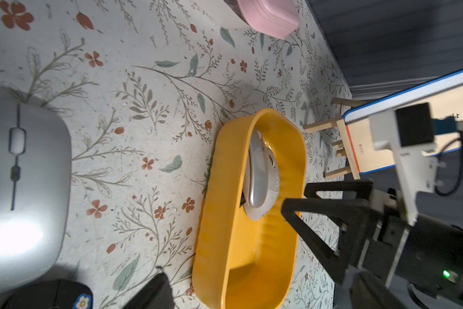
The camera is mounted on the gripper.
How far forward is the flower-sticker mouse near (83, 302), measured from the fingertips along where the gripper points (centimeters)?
Around 4 centimetres forward.
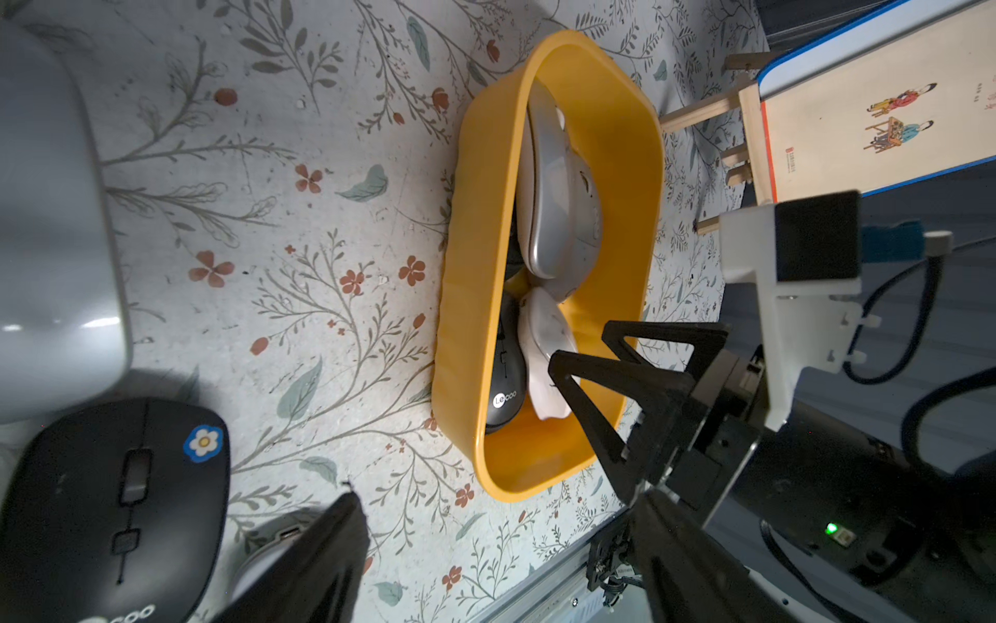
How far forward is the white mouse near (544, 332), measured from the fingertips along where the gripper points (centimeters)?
Around 14 centimetres forward.
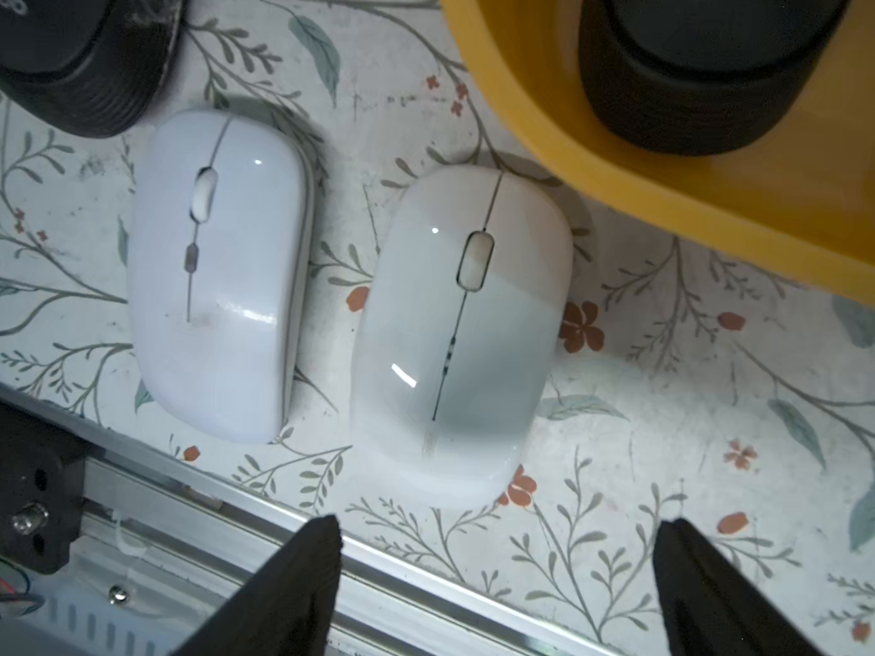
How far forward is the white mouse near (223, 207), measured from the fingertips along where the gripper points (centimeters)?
Around 7 centimetres forward.
